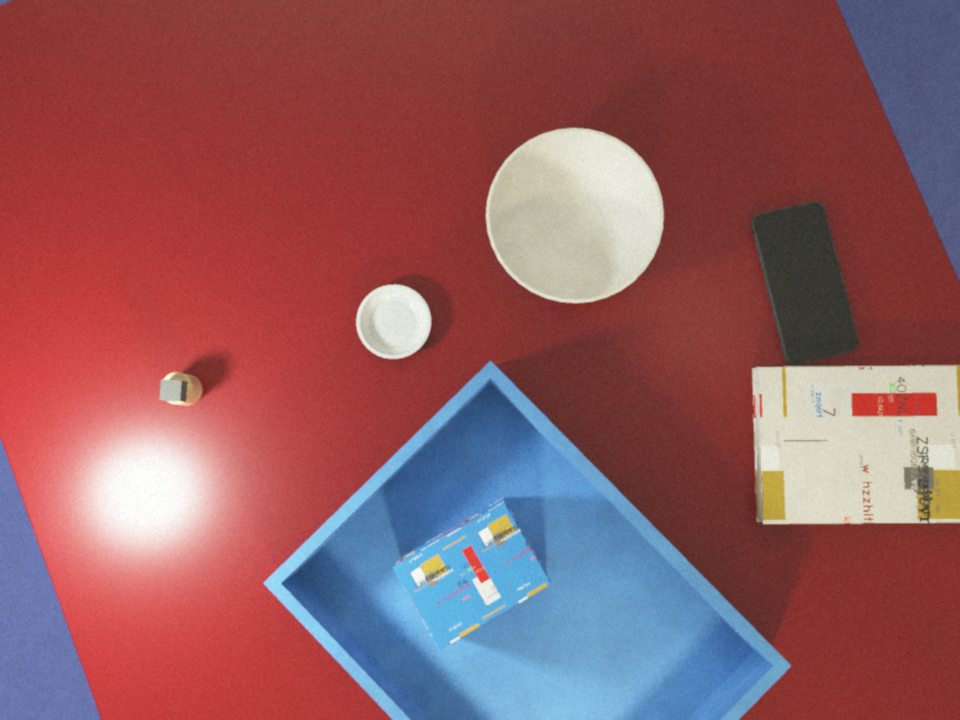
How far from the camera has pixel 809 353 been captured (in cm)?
107.7

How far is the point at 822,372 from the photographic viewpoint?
1.059m

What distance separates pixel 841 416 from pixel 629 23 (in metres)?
0.462

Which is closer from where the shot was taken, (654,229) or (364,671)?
(364,671)

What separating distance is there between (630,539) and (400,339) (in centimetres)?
30.9

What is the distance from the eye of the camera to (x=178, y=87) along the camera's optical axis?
1115mm

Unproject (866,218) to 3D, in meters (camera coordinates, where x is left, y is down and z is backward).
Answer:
(-0.400, -0.146, -1.096)

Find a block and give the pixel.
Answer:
(173, 390)

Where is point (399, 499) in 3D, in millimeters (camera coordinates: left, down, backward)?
(82, 142, -1075)

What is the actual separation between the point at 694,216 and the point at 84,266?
0.635 metres

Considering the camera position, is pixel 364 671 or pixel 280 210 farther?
pixel 280 210

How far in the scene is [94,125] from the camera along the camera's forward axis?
111.2cm

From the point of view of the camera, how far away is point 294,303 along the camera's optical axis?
1095 millimetres

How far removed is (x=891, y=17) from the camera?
6.055 ft

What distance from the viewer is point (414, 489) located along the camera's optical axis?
3.528ft

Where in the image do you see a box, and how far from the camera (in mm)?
(471, 573), 982 mm

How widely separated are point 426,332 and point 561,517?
0.232m

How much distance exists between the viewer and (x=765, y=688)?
0.986m
